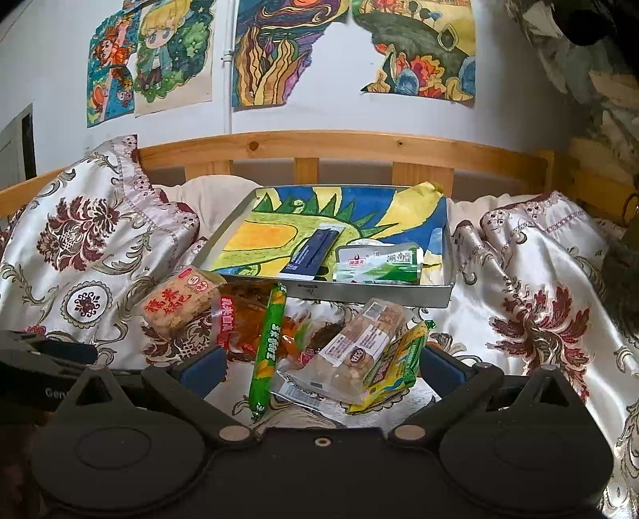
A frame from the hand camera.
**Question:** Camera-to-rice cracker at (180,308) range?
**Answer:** about 31.4 centimetres

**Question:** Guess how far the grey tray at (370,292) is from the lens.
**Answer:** about 32.7 centimetres

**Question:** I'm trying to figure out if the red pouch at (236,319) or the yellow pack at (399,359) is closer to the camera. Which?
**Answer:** the yellow pack

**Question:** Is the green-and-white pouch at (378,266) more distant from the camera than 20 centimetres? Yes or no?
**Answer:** yes

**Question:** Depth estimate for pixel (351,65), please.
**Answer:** about 49.4 centimetres

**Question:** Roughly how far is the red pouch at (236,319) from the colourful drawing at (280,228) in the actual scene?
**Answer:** about 25.7 centimetres

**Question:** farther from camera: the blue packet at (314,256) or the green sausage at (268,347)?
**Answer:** the blue packet

